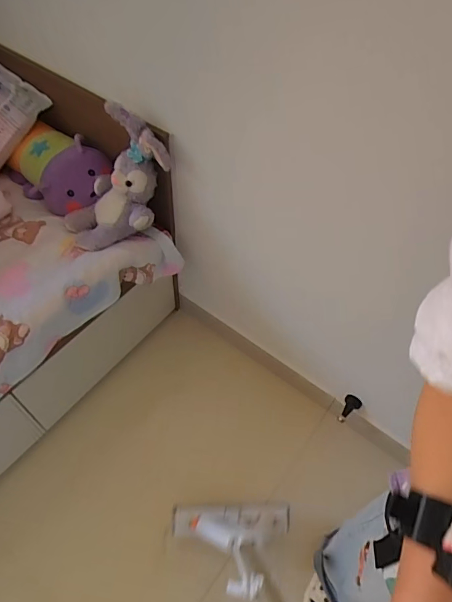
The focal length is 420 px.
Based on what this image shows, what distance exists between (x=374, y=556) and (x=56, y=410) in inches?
43.59

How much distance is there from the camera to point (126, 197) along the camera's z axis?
0.966 m

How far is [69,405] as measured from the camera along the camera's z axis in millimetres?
1379

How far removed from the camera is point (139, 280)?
1.030 m

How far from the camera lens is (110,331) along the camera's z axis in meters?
1.390

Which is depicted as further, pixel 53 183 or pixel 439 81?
pixel 53 183

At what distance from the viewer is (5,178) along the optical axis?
43.24 inches

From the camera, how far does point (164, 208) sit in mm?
1040

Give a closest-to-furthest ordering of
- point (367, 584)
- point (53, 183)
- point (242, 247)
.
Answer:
point (367, 584) → point (53, 183) → point (242, 247)

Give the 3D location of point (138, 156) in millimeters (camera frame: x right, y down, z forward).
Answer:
(-192, -316, 917)

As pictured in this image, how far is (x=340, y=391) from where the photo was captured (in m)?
1.118

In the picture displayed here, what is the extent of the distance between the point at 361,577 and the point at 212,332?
804mm

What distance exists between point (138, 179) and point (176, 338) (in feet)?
1.971

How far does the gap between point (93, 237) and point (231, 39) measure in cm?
51.2

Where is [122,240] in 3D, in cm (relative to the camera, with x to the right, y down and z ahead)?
(-24.6, -14.4, 99.3)

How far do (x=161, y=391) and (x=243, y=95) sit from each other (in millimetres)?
981

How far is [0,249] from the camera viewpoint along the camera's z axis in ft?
3.133

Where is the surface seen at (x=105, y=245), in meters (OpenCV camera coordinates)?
(-0.279, -0.129, 0.971)

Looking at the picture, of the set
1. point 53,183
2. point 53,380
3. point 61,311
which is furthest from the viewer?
point 53,380

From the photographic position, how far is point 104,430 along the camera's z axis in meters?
1.420

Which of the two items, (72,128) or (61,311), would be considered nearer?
(61,311)

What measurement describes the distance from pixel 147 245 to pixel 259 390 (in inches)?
22.75

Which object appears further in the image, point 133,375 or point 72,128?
point 133,375
